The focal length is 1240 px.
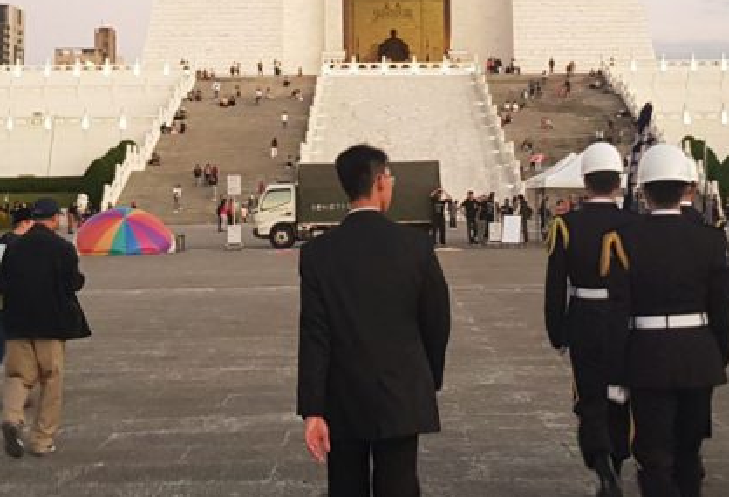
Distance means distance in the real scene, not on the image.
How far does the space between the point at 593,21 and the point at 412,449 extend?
1965 inches

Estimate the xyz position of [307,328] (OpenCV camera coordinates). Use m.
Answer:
(-0.17, 0.24, 3.79)

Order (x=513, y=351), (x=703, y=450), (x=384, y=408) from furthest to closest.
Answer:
(x=513, y=351), (x=703, y=450), (x=384, y=408)

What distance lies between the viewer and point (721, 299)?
15.0ft

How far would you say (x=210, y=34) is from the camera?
52.2 m

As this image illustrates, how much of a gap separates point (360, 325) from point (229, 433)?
3871 millimetres

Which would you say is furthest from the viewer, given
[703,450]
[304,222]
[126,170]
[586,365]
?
[126,170]

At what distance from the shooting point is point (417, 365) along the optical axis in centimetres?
378

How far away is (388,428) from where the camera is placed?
12.1 feet

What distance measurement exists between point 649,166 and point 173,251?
71.3 feet

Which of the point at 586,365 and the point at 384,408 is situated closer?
the point at 384,408

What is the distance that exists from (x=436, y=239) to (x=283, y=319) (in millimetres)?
14506

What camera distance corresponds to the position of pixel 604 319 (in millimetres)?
5404

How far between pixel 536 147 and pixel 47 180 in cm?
1557

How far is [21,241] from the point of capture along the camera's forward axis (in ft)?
23.1

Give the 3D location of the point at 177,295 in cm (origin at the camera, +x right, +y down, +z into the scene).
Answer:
(-245, 60, 1640)

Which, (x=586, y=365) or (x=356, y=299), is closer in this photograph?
(x=356, y=299)

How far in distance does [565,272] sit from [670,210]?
3.56 feet

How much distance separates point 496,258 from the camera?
920 inches

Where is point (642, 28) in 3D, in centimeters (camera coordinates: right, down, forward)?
(1171, -926, 5158)

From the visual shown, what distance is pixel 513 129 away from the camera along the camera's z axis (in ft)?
128

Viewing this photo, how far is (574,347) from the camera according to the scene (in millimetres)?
5700

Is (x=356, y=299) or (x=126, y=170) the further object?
(x=126, y=170)
